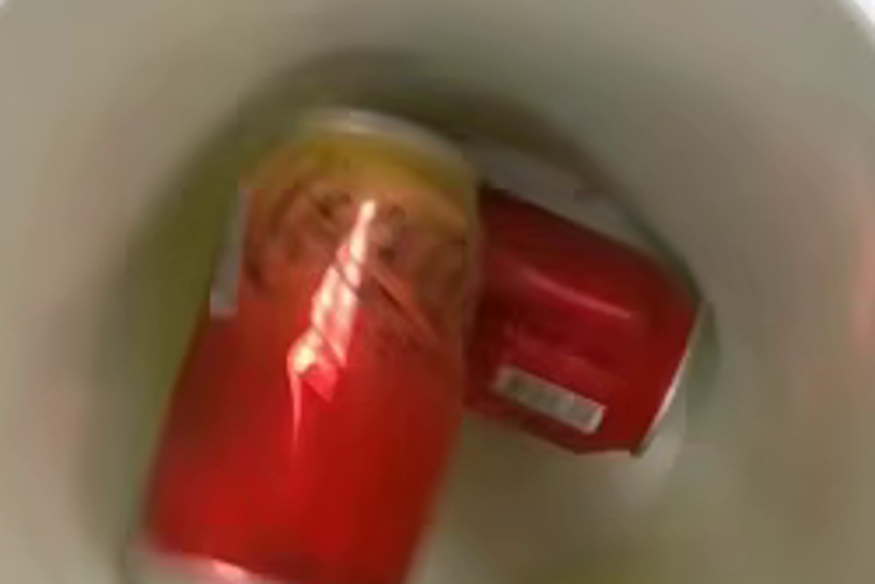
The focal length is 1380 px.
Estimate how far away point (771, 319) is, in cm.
36.4
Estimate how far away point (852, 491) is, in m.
0.304
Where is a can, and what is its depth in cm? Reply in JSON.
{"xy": [568, 326], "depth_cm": 39.9}
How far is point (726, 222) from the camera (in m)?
0.365
